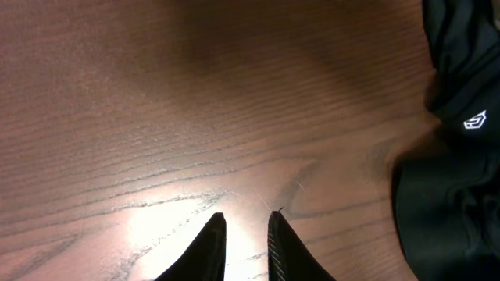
Question: To get my fingers lined up with the small white logo @ 474,122, which way and how far do I move sideways (centimetres)?
Answer: Right by 19.4 cm.

Question: Along the direction of approach, how far does the small white logo @ 474,122 lie ahead of the tips (centimetres)?
Answer: 13.2 cm.

